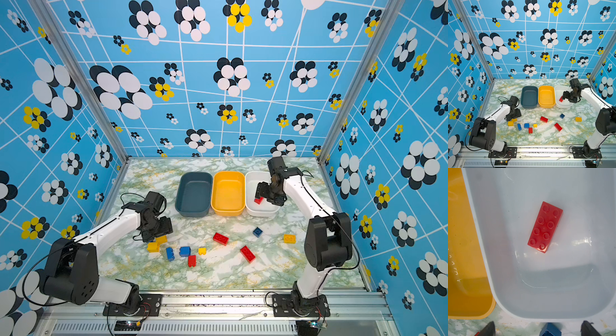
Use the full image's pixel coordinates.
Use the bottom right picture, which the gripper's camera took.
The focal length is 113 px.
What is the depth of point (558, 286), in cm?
20.3
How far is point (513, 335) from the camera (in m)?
0.258
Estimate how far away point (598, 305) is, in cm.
13.9
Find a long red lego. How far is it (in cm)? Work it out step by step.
Pixel: (545, 227)
Opposite edges: (534, 223), (554, 231)
Span in the image = √((554 − 534)² + (231 − 223)²) = 22 px
Actual span ≈ 3.2 cm
Depth = focal length × actual span ÷ span in the image = 113 × 3.2 ÷ 22 = 16.4 cm
